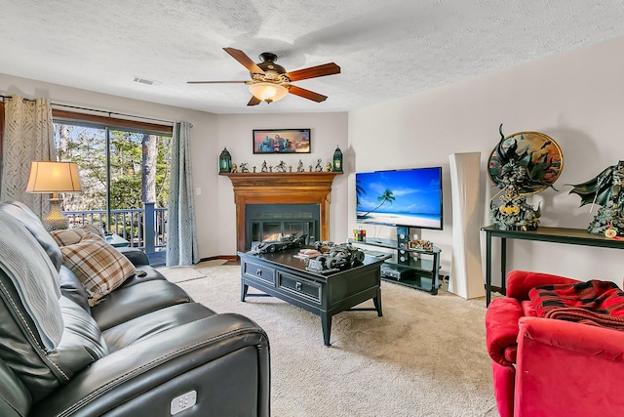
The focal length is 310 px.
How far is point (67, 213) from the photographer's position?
13.8 feet

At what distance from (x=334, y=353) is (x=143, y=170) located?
402cm

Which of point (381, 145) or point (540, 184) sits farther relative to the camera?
point (381, 145)

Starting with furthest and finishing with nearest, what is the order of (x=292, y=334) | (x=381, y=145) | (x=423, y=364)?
(x=381, y=145) > (x=292, y=334) > (x=423, y=364)

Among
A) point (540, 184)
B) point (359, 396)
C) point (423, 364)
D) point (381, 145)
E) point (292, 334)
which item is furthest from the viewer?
point (381, 145)

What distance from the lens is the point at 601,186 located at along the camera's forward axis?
244 cm

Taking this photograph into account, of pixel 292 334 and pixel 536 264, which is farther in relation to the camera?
pixel 536 264

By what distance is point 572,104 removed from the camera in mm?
2771

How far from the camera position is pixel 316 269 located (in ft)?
7.65

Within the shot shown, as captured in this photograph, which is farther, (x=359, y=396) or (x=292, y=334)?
(x=292, y=334)

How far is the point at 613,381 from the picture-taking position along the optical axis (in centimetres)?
112

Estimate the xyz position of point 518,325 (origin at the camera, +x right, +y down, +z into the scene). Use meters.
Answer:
(0.94, 0.53, 1.40)

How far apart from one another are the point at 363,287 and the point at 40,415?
2.13 m

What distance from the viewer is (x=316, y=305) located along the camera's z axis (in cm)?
229

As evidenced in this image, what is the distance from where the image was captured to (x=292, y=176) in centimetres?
475

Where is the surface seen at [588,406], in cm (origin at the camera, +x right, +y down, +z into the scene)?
(105, 75, 117)

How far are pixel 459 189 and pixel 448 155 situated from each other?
63 cm

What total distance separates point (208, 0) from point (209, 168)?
3.14m

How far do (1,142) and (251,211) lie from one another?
297 cm

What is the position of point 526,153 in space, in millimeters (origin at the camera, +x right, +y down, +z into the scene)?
(2079, -528, 2957)

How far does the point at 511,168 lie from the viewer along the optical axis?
2852mm

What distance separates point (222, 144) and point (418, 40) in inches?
133

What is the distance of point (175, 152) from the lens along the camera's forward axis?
450 cm
